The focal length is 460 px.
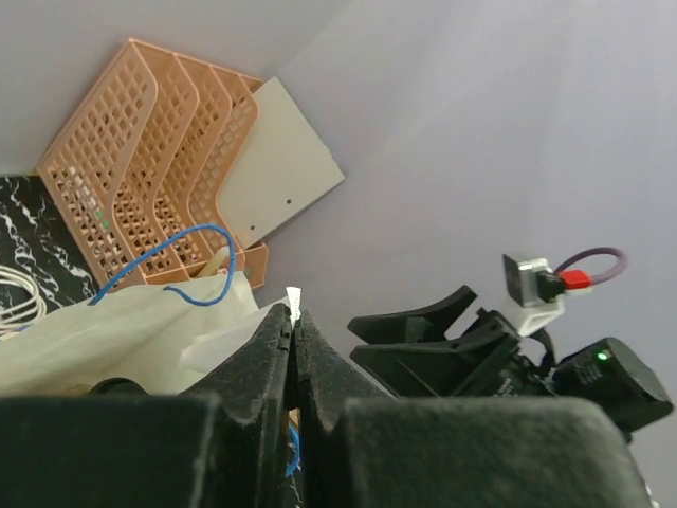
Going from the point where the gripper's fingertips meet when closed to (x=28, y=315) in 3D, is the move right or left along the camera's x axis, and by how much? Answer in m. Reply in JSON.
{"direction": "left", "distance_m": 0.381}

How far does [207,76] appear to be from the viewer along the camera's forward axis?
71.9 centimetres

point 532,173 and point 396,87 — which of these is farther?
point 396,87

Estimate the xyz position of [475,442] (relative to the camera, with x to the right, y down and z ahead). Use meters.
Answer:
(0.009, 0.013, 0.032)

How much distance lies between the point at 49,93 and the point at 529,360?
645 millimetres

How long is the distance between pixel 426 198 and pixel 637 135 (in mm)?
308

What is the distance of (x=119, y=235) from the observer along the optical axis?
0.642 metres

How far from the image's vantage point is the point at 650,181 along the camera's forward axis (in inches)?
27.12

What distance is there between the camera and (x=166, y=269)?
0.725 meters

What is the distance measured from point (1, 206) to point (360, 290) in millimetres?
604

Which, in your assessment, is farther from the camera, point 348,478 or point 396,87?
point 396,87

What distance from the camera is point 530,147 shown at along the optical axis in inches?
29.04

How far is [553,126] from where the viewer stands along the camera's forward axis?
2.366 feet

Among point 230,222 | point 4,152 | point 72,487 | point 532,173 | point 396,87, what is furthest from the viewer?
point 230,222

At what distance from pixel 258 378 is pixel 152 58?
66.0 cm

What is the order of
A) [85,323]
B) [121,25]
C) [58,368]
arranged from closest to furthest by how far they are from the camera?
[85,323] → [58,368] → [121,25]

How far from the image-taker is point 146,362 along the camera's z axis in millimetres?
500

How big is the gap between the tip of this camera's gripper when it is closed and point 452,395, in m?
0.257

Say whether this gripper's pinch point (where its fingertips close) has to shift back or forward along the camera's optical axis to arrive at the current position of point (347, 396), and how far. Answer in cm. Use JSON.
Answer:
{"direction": "back", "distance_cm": 7.0}

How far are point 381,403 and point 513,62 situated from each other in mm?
798

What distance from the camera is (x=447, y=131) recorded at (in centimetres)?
77.7

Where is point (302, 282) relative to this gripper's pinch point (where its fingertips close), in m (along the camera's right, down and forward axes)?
(-0.060, 0.038, 0.779)

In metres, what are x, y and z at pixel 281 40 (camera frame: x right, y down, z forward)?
(-0.100, -0.371, 0.791)

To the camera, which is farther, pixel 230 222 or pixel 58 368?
pixel 230 222

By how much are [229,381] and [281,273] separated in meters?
0.866

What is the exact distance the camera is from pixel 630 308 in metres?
0.733

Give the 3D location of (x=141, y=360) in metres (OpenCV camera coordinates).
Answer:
(-0.224, 0.120, 0.498)
